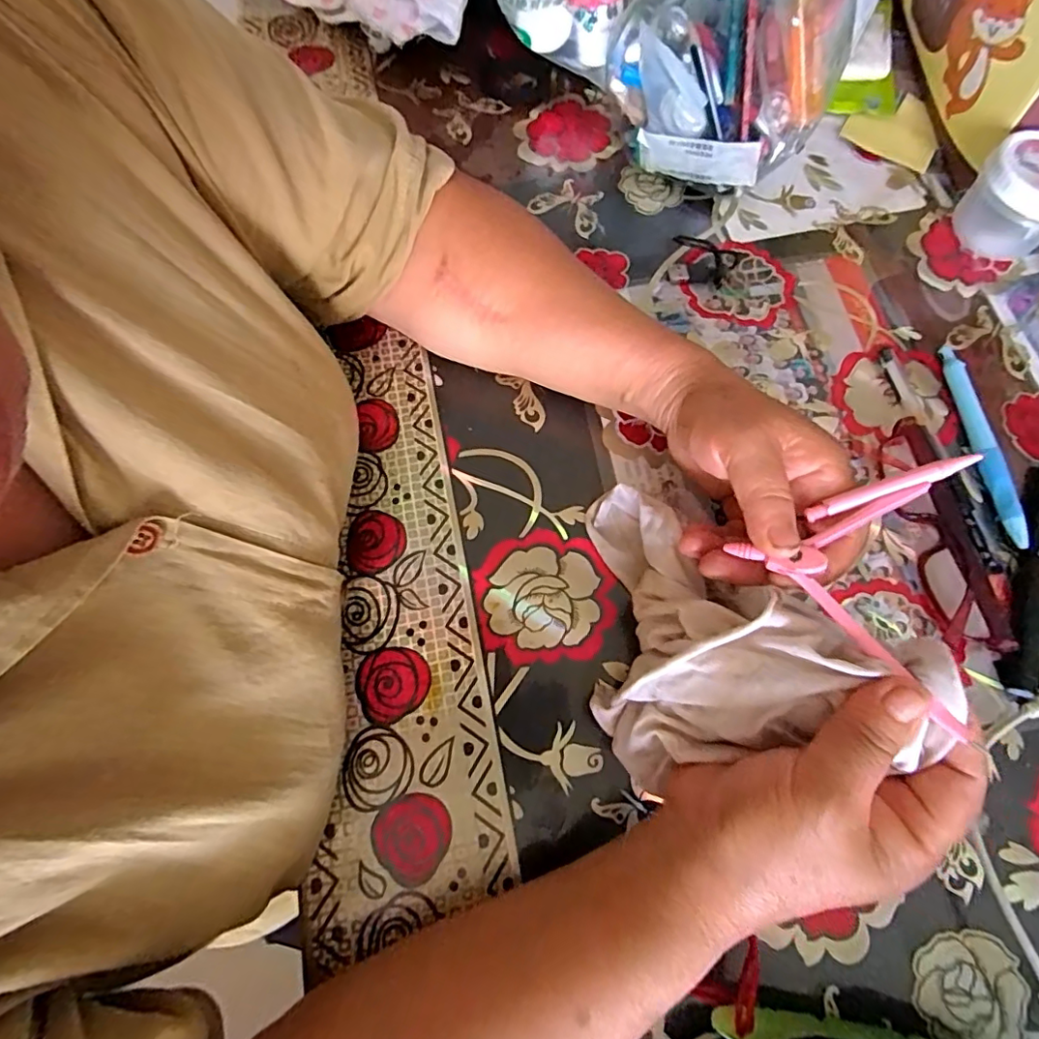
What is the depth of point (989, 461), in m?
0.322
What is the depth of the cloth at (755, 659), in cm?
24.2
